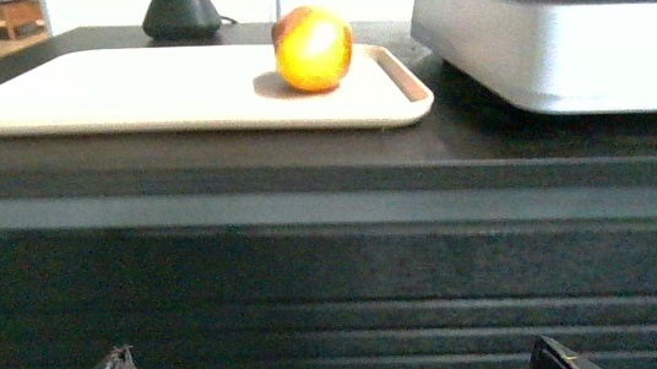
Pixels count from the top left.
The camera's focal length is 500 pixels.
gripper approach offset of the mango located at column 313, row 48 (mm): 293
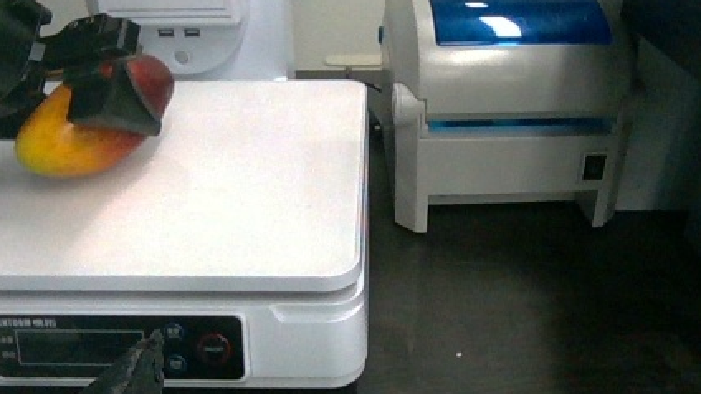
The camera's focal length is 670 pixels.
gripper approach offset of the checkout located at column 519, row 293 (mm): 296
